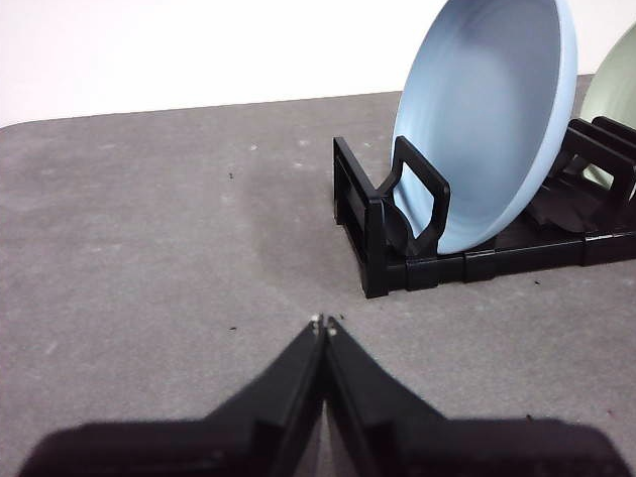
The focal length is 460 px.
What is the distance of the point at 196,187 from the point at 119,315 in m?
0.198

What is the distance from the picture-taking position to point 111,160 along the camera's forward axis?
55.0 centimetres

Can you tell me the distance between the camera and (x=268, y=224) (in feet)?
1.362

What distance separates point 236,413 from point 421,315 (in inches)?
9.58

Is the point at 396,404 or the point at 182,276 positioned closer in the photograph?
the point at 396,404

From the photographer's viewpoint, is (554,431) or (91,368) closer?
(554,431)

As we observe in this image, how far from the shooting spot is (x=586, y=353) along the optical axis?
27.3 cm

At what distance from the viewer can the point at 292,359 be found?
0.334ft

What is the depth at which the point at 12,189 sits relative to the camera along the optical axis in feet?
1.616

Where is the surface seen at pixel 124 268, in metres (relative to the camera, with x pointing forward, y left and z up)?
(0.363, 0.151, -0.024)

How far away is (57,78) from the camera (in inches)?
26.56

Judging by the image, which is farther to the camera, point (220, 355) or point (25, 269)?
point (25, 269)

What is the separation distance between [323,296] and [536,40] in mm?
216

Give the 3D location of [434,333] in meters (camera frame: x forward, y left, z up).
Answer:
(0.293, -0.075, -0.061)

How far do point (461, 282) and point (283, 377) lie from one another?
0.266 metres

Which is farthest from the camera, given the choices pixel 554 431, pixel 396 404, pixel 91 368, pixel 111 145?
pixel 111 145

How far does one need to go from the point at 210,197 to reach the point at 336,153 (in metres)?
0.149

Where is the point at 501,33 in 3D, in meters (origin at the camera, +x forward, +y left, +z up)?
(0.327, -0.131, 0.146)

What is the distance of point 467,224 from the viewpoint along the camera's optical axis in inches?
12.75

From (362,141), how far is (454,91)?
20.9cm

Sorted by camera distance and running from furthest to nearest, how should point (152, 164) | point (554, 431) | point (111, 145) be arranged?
point (111, 145) > point (152, 164) > point (554, 431)

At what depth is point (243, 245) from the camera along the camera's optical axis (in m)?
0.385

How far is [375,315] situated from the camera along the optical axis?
12.17 inches
